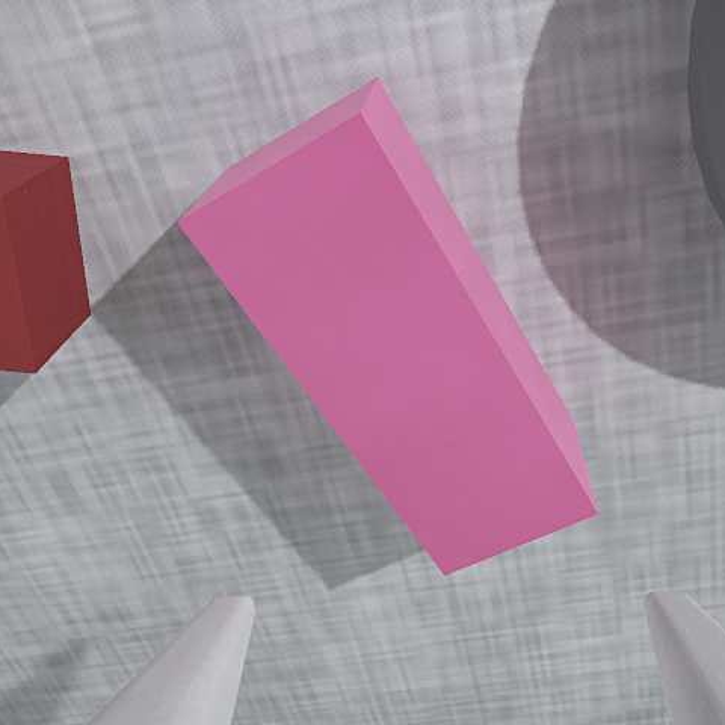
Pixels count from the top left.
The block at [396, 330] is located 113 mm from the end effector's fingertips.
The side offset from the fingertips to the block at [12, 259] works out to 113 mm to the left.
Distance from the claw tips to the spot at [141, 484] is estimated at 225 mm.
